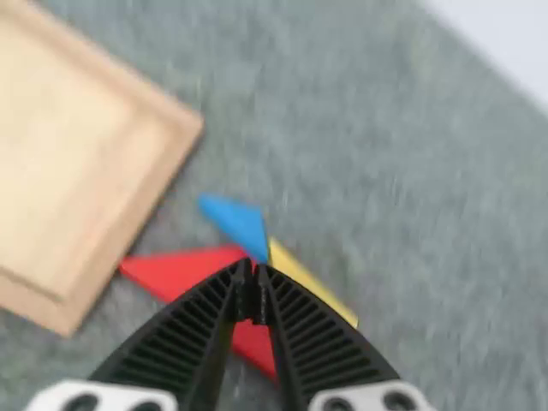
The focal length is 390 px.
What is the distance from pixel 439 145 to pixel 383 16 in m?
0.12

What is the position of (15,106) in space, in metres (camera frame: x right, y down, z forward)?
(-0.117, -0.044, 0.170)

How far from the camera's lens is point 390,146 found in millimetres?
281

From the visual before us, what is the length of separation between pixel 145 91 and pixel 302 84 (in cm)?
10.5

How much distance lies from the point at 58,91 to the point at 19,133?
2.7 centimetres

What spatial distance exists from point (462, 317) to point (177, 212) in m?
0.20

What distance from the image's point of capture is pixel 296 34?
0.27 meters

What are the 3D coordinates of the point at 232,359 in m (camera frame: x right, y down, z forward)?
(-0.023, 0.072, 0.182)

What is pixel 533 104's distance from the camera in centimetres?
41.1

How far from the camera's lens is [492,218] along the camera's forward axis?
310 millimetres

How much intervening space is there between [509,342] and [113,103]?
0.29m

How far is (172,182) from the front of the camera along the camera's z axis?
0.20 meters

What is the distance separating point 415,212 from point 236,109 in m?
0.14

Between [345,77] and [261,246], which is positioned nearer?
[261,246]

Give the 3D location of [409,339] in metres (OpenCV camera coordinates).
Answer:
(0.077, 0.081, 0.234)

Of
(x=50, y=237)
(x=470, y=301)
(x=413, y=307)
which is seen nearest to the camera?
(x=50, y=237)

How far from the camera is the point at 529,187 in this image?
35.0 cm

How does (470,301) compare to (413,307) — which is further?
(470,301)

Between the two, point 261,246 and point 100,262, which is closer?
point 100,262

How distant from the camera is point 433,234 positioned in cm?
27.3

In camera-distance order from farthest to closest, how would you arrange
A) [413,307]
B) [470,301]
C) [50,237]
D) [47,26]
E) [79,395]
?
[470,301] → [413,307] → [47,26] → [50,237] → [79,395]

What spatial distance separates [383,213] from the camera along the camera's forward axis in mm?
256

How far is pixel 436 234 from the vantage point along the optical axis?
0.27 meters
